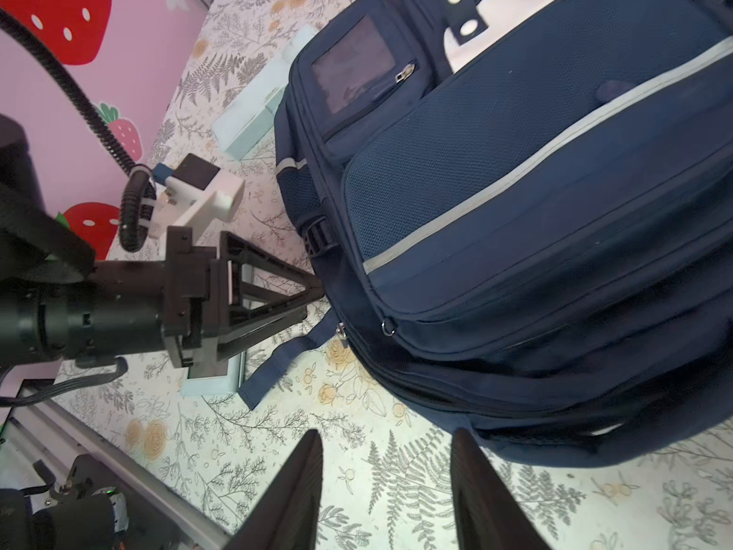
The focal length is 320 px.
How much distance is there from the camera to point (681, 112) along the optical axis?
0.145m

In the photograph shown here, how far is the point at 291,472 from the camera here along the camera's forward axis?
7.7 cm

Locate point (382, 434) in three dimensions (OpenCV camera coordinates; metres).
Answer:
(0.014, 0.126, 0.272)

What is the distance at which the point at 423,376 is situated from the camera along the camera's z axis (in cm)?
20.5

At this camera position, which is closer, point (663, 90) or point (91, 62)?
point (663, 90)

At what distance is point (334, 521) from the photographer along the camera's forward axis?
0.272m

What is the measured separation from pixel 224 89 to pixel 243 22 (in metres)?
0.130

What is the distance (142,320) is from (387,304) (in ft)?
0.457

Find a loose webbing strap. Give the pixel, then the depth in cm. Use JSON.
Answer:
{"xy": [282, 364], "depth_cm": 31.8}

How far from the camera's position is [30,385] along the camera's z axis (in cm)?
53.3

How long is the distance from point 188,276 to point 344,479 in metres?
0.205

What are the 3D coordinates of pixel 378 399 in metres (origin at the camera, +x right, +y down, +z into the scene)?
(0.011, 0.102, 0.281)

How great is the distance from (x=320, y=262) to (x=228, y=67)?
1.397 ft

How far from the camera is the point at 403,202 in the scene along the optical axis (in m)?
0.225

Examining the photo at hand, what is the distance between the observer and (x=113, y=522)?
33.9cm

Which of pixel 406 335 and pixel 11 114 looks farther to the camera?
pixel 11 114

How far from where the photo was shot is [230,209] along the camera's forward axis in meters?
0.249

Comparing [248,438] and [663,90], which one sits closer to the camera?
[663,90]
